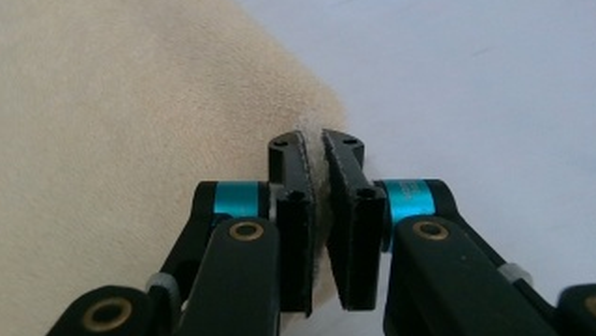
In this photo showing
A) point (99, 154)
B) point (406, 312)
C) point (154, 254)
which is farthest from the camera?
point (99, 154)

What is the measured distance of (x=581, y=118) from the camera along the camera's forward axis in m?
0.153

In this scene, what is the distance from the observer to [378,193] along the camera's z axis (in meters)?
0.082

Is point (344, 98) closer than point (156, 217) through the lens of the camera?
No

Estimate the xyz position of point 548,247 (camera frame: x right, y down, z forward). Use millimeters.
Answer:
(77, 24, 131)

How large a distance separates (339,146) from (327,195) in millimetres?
13

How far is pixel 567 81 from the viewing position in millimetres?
161

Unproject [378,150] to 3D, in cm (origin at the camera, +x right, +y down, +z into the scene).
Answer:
(2.8, -0.6, 14.7)

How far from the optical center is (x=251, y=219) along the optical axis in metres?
0.075

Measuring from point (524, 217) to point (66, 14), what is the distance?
0.689 feet

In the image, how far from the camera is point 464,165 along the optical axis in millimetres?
144

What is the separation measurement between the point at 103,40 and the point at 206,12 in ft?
0.160

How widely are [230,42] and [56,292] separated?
0.113 m

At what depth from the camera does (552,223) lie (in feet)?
0.442

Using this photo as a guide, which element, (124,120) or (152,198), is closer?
(152,198)

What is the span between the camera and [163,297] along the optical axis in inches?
2.50

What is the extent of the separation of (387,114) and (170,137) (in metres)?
0.082

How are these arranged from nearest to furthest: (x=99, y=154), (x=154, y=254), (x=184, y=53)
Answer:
(x=154, y=254), (x=99, y=154), (x=184, y=53)

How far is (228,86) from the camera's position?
159 millimetres

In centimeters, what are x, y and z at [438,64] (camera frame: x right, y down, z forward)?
(5.6, -4.2, 16.5)

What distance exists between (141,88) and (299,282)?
0.118 metres

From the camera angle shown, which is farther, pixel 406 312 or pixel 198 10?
pixel 198 10

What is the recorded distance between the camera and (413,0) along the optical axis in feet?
0.595
